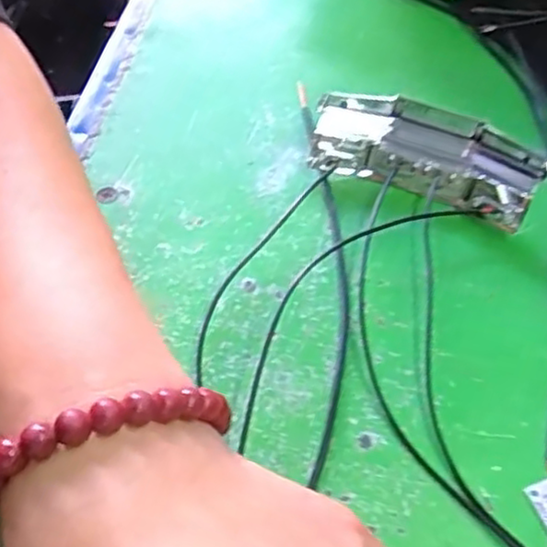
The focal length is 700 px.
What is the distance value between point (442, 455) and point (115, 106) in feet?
0.724

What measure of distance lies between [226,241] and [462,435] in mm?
121

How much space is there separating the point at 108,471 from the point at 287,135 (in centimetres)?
21.4

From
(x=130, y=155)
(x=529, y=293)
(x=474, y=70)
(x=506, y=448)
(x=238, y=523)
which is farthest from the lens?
(x=474, y=70)

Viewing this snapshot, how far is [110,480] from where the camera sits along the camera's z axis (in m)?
0.153

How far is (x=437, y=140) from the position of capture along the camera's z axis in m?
0.315

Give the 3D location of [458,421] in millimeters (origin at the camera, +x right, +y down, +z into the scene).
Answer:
(66, 53, 252)

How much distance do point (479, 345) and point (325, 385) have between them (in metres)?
0.062

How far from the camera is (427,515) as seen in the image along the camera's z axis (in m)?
0.234

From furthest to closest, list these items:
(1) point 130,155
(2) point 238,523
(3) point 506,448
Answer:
(1) point 130,155 > (3) point 506,448 > (2) point 238,523

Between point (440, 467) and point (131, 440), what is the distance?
12.6 centimetres

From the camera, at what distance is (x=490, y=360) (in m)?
0.265

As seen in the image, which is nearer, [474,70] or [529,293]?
[529,293]

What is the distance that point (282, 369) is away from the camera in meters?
0.262

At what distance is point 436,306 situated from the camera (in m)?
0.280

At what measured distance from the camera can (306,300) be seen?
28.0 centimetres

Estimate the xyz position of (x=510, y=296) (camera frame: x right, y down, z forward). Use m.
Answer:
(0.096, 0.010, 0.285)

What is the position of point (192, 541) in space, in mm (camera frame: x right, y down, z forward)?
(-17, 57, 150)

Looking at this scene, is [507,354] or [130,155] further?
[130,155]

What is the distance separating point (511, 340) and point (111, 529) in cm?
17.8

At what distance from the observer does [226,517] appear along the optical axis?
158 mm

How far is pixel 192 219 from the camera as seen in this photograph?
0.302m
